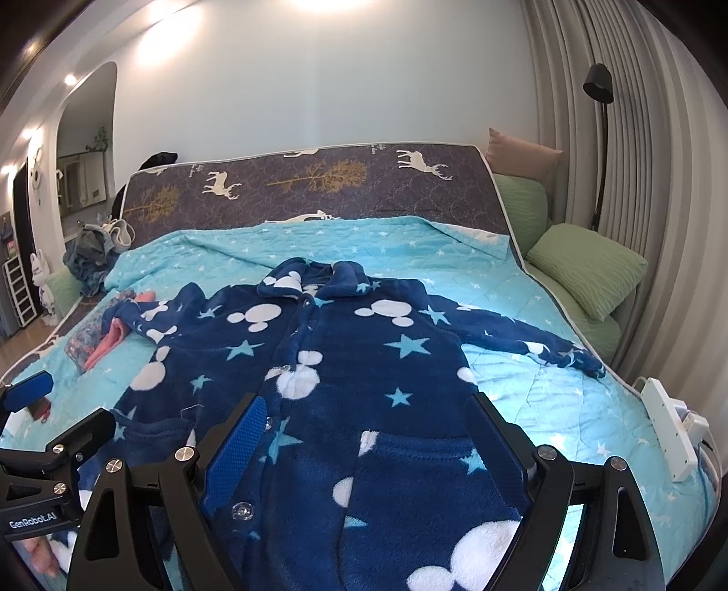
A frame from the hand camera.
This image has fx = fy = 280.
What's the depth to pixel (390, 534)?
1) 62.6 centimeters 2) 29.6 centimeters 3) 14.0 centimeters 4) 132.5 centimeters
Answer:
3)
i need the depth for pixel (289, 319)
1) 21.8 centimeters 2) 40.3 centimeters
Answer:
2)
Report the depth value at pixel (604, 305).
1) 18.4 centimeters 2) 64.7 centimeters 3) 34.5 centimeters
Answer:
2)
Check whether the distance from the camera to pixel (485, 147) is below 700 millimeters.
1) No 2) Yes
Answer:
1)
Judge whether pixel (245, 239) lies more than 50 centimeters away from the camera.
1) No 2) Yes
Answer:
2)
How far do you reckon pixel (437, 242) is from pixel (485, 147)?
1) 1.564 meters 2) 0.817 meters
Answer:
2)
